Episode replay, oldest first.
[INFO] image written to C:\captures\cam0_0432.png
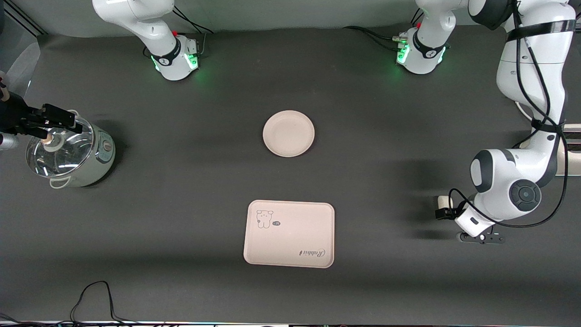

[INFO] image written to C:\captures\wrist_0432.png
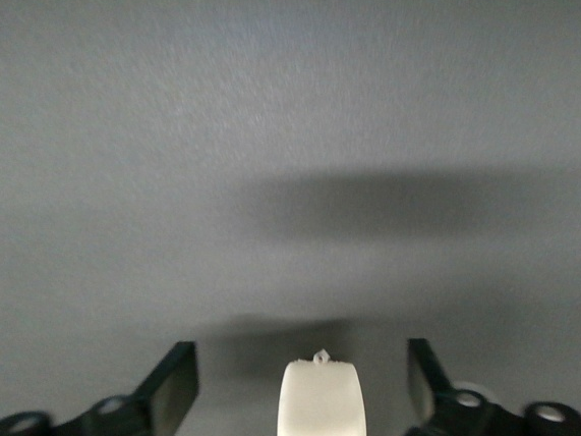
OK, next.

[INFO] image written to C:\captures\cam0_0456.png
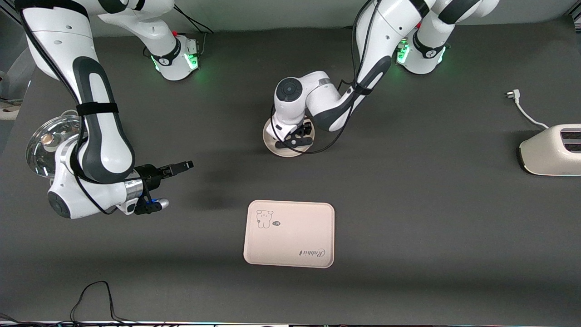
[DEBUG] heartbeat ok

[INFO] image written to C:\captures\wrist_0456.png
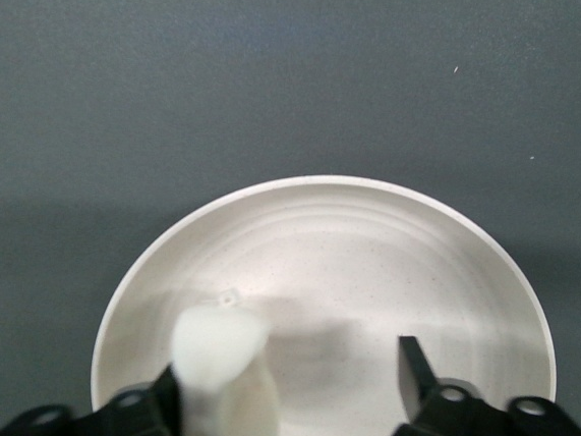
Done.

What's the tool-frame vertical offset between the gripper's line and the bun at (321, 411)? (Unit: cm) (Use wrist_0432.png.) down: 0.3 centimeters
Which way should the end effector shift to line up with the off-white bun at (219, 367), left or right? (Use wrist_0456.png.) left
